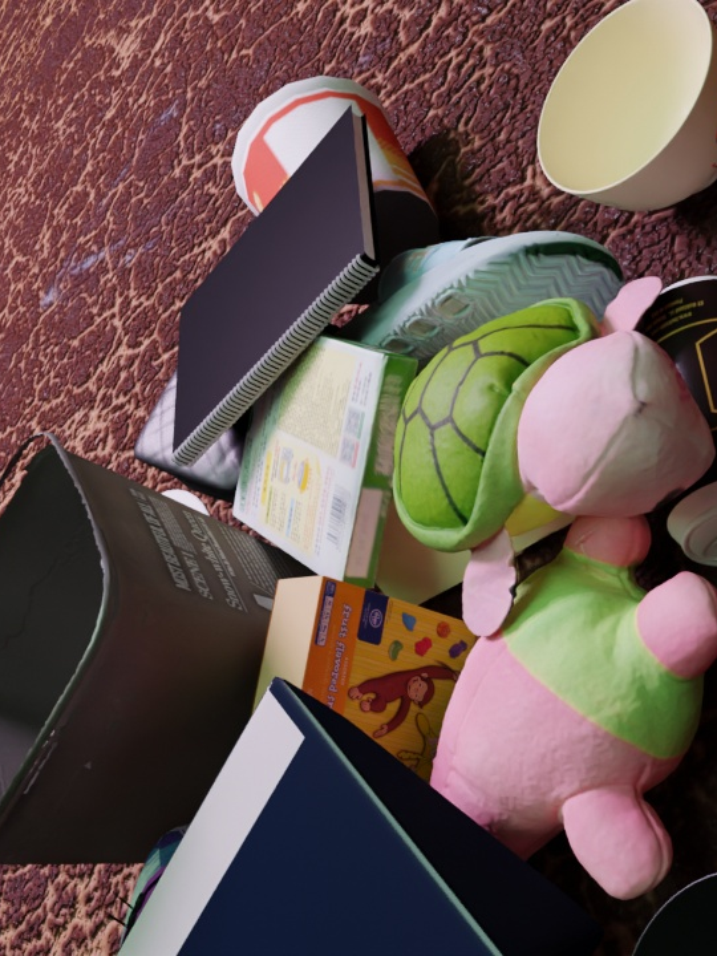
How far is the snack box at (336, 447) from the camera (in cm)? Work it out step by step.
Edges: (344, 340), (300, 563)
Actual size ≈ 13.6 cm
Apparent size = sqrt((344 - 300)^2 + (563 - 340)^2) = 227 px
Focal length ≈ 1220 px
Depth = focal length * actual size / apparent size = 1220 * 13.6 / 227 = 73.1 cm
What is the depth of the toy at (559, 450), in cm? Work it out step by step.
Edges: (407, 530), (673, 362)
Actual size ≈ 14.8 cm
Apparent size = sqrt((673 - 407)^2 + (530 - 362)^2) = 315 px
Depth = focal length * actual size / apparent size = 1220 * 14.8 / 315 = 57.3 cm
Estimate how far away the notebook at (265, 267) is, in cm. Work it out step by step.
Edges: (358, 113), (181, 465)
Actual size ≈ 25.0 cm
Apparent size = sqrt((358 - 181)^2 + (465 - 113)^2) = 394 px
Depth = focal length * actual size / apparent size = 1220 * 25.0 / 394 = 77.4 cm
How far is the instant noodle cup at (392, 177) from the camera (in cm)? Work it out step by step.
Edges: (289, 84), (383, 268)
Actual size ≈ 14.6 cm
Apparent size = sqrt((383 - 289)^2 + (268 - 84)^2) = 207 px
Depth = focal length * actual size / apparent size = 1220 * 14.6 / 207 = 86.0 cm
